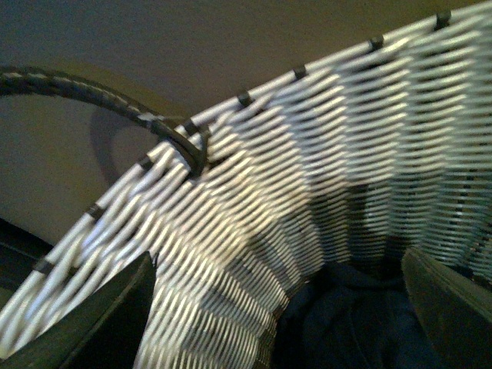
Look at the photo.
**Check the distance from my fingertips to the white woven basket at (x=254, y=200). (in centimeters) Number only.**
13.0

